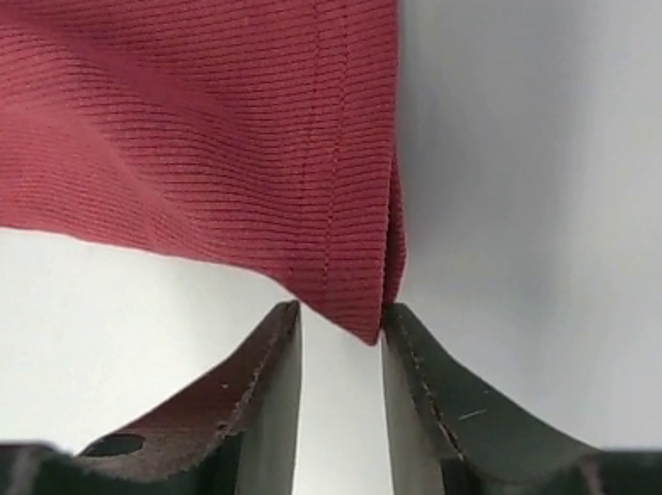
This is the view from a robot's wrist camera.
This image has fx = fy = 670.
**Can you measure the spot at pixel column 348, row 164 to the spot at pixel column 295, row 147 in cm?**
roughly 1.2 centimetres

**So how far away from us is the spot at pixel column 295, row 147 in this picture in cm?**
roughly 14.4 centimetres

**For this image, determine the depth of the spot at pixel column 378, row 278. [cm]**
roughly 14.2 centimetres

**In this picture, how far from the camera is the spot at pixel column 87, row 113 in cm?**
roughly 14.8 centimetres

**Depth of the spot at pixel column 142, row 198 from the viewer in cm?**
roughly 15.9 centimetres

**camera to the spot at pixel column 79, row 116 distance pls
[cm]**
roughly 14.9 centimetres

